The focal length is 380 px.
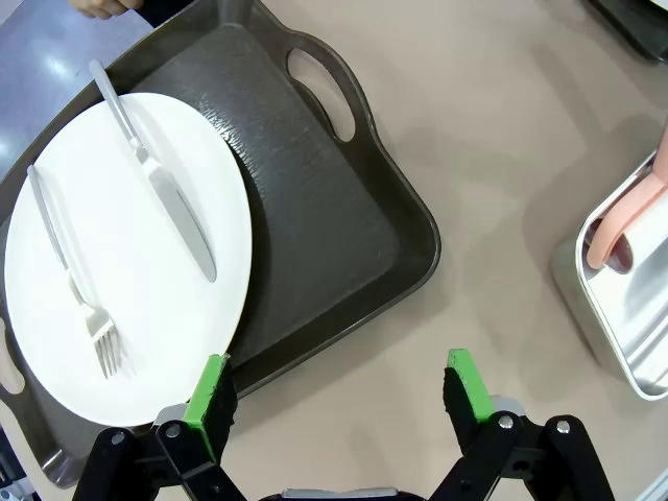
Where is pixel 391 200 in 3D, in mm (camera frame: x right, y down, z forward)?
(37, -34, 231)

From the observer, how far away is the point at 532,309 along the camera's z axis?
226 mm

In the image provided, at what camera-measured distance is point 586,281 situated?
17.1 cm

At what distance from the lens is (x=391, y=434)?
22.9cm

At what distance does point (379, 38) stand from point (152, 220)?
0.220 m

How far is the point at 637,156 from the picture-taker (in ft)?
0.741

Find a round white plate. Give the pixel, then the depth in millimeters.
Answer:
[156,335], 240 millimeters

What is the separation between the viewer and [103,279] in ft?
0.823

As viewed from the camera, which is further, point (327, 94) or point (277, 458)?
point (327, 94)

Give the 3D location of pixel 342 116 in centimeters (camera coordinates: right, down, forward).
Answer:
(0.7, -9.9, 25.6)

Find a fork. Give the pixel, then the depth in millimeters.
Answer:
(100,326), 248 millimeters

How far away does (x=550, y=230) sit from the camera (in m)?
0.230

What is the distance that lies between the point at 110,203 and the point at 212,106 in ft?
0.357

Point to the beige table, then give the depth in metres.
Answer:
[501,157], 0.240 metres

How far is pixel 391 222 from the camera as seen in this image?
0.238 m

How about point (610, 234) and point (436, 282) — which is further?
point (436, 282)

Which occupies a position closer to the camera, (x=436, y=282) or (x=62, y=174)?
(x=436, y=282)

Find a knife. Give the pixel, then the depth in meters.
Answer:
[177,214], 0.240 meters

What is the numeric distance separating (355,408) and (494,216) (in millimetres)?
156

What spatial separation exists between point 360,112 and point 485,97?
0.102 metres

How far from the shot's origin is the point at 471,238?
0.236 metres
